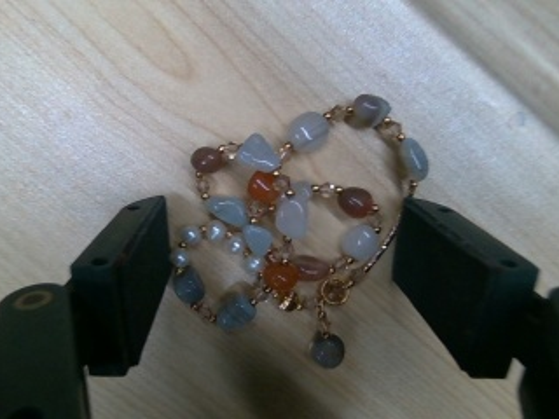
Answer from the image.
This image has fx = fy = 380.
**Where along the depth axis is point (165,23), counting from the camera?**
In camera coordinates, point (165,23) has a depth of 0.094 meters.

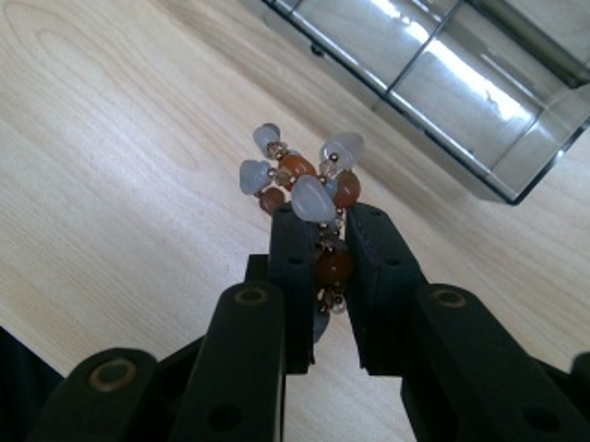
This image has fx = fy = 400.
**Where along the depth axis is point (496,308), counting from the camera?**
In camera coordinates, point (496,308) has a depth of 0.190 meters.

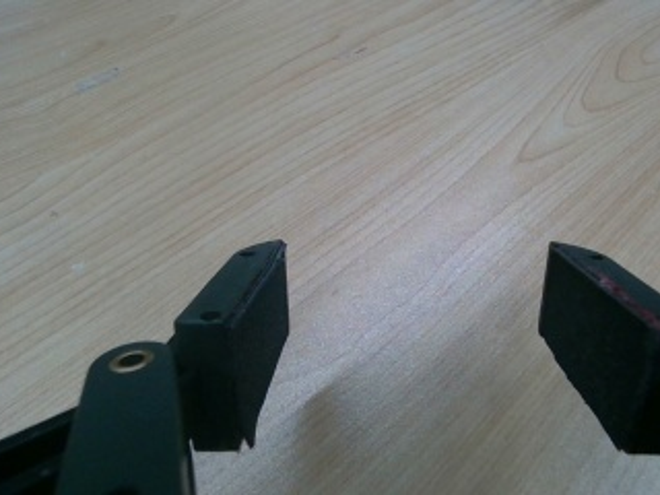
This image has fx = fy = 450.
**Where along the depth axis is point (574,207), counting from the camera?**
In camera coordinates, point (574,207) has a depth of 0.148 meters.

